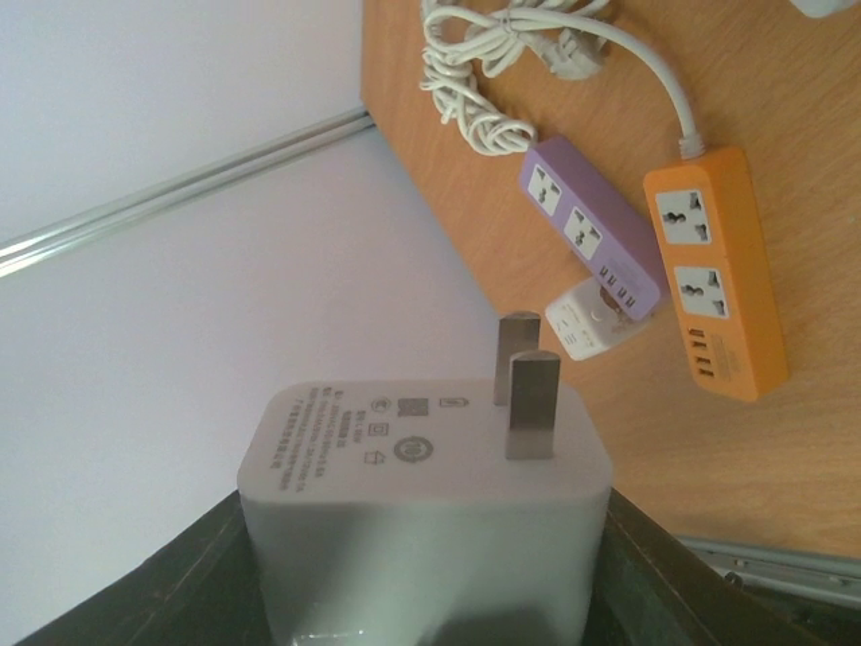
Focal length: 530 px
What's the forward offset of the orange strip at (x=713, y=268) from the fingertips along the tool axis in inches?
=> Around 8.8 inches.
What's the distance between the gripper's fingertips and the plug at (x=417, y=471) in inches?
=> Around 1.0 inches.
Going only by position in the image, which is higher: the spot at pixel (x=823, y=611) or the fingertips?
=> The fingertips.
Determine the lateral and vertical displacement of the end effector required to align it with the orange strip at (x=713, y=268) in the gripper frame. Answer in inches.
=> 6.6 inches right, then 1.5 inches down.
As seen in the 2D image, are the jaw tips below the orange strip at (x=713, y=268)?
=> Yes.
